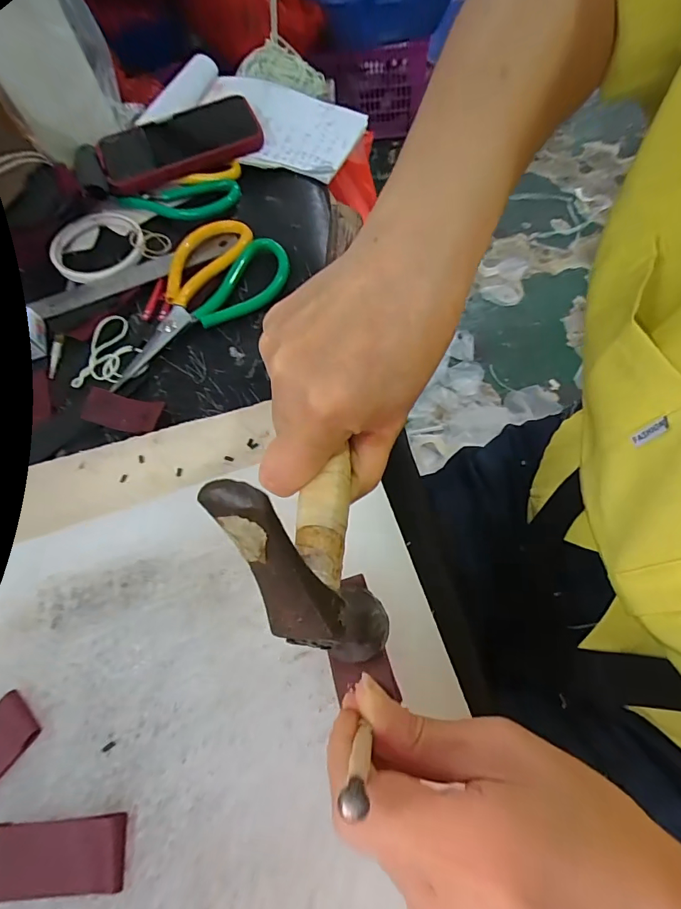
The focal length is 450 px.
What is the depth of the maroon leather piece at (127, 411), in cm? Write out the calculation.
Endpoints: (82, 404), (158, 421)
Physical size ≈ 6.0 cm
Apparent size = sqrt((158 - 82)^2 + (421 - 404)^2) = 78 px
Depth = focal length * physical size / apparent size = 450 * 6.0 / 78 = 34.6 cm
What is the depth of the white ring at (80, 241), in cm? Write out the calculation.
Endpoints: (53, 266), (140, 226)
Physical size ≈ 9.2 cm
Apparent size = sqrt((140 - 53)^2 + (266 - 226)^2) = 96 px
Depth = focal length * physical size / apparent size = 450 * 9.2 / 96 = 43.1 cm
